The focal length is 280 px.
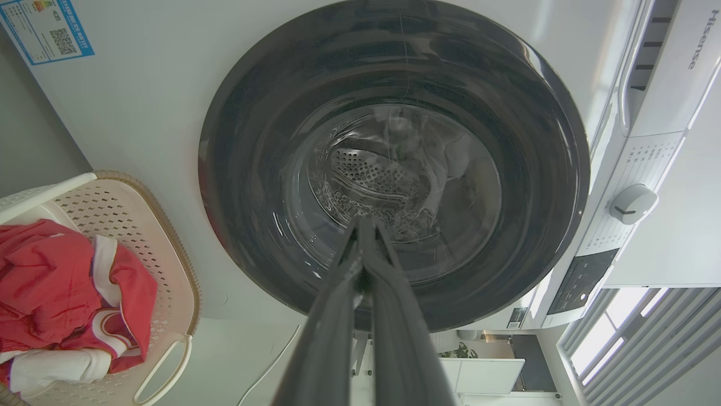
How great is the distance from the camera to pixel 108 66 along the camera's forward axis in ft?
1.039

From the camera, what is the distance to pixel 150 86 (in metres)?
0.324

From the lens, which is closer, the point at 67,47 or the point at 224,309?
the point at 67,47

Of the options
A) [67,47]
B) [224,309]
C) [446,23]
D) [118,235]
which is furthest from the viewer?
[224,309]

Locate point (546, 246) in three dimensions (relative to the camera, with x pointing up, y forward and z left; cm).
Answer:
(-3.8, 34.7, -23.4)

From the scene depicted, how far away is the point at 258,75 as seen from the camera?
11.05 inches

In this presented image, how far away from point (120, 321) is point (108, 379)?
8.2 cm

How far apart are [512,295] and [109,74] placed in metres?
0.615

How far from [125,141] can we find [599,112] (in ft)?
1.950

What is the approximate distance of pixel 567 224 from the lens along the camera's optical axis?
1.063 ft

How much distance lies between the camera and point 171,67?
0.309 metres

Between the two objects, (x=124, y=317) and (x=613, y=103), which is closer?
(x=613, y=103)

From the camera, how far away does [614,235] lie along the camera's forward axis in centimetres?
38.8

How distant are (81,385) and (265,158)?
0.414 m

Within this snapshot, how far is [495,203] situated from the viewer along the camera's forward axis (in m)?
0.357

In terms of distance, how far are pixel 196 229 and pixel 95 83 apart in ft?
0.772

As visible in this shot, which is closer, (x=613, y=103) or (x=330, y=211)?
(x=613, y=103)

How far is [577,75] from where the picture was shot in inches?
10.70

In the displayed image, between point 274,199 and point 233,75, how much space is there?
0.161m

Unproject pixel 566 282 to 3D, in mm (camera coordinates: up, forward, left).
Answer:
(-107, 436, -329)

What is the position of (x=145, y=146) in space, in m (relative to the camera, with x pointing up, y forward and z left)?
(0.097, 0.374, 0.302)

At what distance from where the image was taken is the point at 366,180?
0.409 m

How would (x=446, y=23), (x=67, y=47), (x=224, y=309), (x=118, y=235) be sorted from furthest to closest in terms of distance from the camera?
1. (x=224, y=309)
2. (x=118, y=235)
3. (x=67, y=47)
4. (x=446, y=23)
